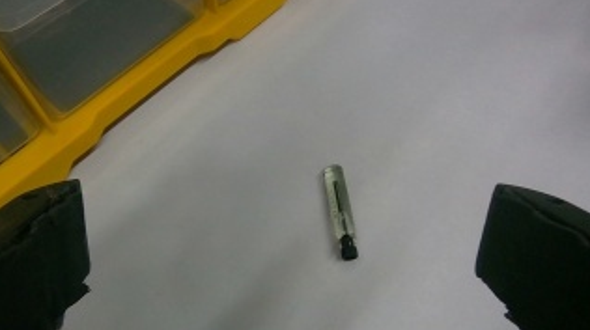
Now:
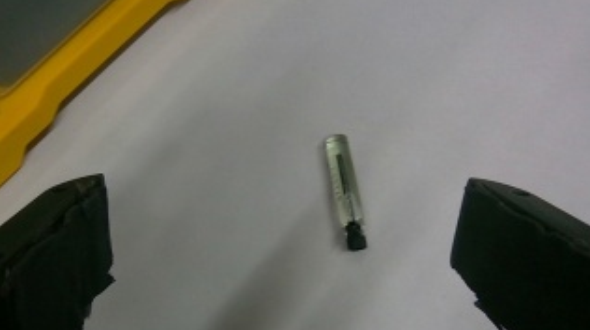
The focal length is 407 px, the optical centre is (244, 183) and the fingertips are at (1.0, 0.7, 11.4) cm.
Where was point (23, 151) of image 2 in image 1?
[70, 166]
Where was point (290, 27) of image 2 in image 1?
[297, 79]
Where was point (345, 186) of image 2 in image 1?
[340, 206]
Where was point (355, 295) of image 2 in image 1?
[348, 298]
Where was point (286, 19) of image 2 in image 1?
[294, 73]
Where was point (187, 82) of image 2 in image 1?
[210, 119]
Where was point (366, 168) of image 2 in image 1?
[358, 193]
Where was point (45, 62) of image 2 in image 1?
[99, 93]
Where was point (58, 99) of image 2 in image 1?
[105, 124]
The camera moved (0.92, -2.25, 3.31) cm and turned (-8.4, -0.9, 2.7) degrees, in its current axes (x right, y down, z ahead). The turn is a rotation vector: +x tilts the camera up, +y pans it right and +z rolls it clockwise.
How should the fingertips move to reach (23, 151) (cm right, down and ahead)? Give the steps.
Match in image 1: (70, 166)
Lens distortion: small
Without the rotation = (70, 166) rotated by (8.4, 0.9, -2.7) degrees = (73, 114)
Parallax in x = 73 - 23 = 50 px
Pixels from centre = 73 - 244 = -171 px
Depth = (focal length * move right - pixels from centre * move ahead) / parallax = (407 * 0.92 - (-171) * 3.31) / 50 = (374.44 - (-566.01)) / 50 = 940.45 / 50 = 18.8 cm
Right of the camera = (x - centre x) * depth / focal length = (23 - 244) * 18.8 / 407 = -10.2 cm
Down from the camera = (y - centre y) * depth / focal length = (151 - 183) * 18.8 / 407 = -1.5 cm
Offset = (right, down, depth) - fingertips = (-10.2, -1.5, 18.8) - (1.0, 0.7, 11.4) = (-11.2, -2.2, 7.4) cm
Between the fingers? no
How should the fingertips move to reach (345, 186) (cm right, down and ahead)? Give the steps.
Match in image 1: (340, 206)
Lens distortion: small
Without the rotation = (340, 206) rotated by (8.4, 0.9, -2.7) degrees = (347, 141)
Parallax in y = 141 - 186 = -45 px
Pixels from centre = 141 - 183 = -42 px
Depth = (focal length * move down - pixels from centre * move ahead) / parallax = (407 * (-2.25) - (-42) * 3.31) / (-45) = (-915.75 - (-139.02)) / (-45) = -776.73 / (-45) = 17.3 cm
Right of the camera = (x - centre x) * depth / focal length = (345 - 244) * 17.3 / 407 = 4.3 cm
Down from the camera = (y - centre y) * depth / focal length = (186 - 183) * 17.3 / 407 = 0.1 cm
Offset = (right, down, depth) - fingertips = (4.3, 0.1, 17.3) - (1.0, 0.7, 11.4) = (3.3, -0.6, 5.9) cm
Between the fingers? no
